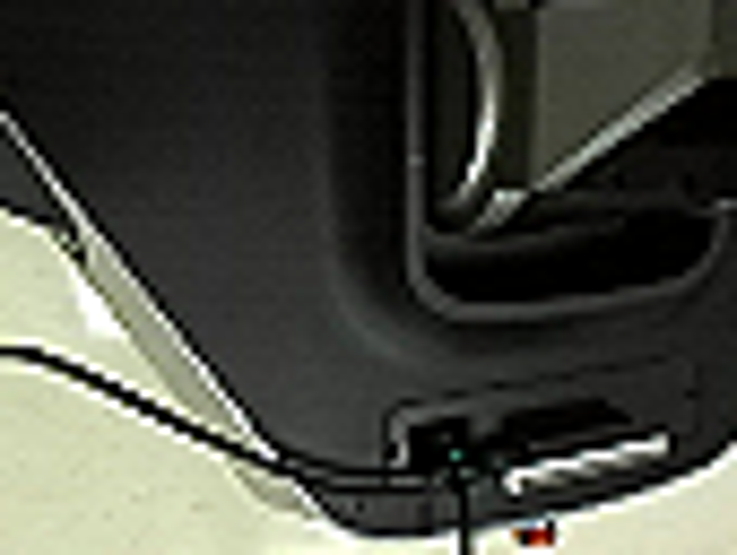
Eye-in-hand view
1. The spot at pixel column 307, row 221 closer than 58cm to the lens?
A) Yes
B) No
A
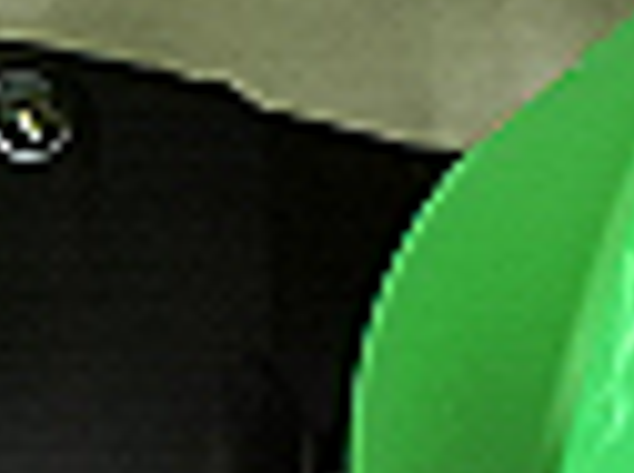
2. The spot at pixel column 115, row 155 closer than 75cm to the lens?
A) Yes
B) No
A
